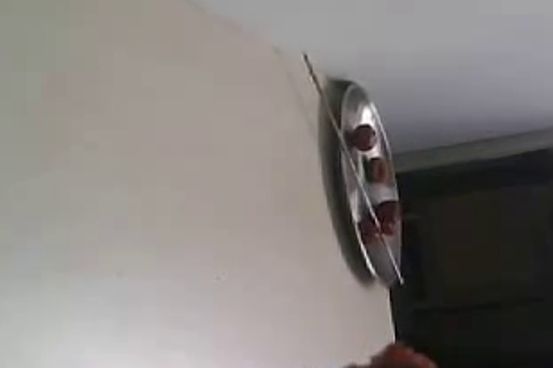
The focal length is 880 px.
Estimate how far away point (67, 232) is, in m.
0.380
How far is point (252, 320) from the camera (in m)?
0.561
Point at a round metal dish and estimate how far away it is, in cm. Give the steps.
Position in the image: (379, 252)
Opposite edges: (354, 82), (382, 283)
Apparent span = sqrt((382 - 354)^2 + (283 - 82)^2) = 203 px
Physical span ≈ 19.7 cm
Distance = focal length * physical span / apparent span = 880 * 19.7 / 203 = 85.4 cm
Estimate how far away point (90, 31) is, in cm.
42.7
